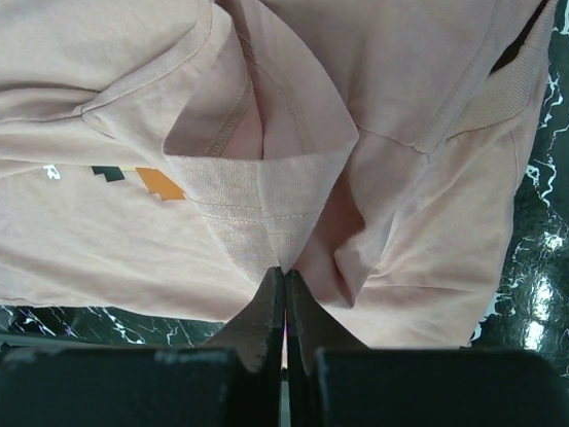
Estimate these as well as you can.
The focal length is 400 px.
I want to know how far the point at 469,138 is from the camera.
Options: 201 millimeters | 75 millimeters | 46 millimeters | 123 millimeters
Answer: 201 millimeters
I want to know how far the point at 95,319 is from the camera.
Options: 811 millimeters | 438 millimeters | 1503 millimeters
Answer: 438 millimeters
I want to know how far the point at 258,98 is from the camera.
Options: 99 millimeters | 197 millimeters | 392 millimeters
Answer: 197 millimeters
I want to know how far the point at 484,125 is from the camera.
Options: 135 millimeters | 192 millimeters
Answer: 192 millimeters
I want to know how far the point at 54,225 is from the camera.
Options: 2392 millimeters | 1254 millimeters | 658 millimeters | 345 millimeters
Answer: 345 millimeters
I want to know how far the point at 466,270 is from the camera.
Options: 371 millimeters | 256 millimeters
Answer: 256 millimeters
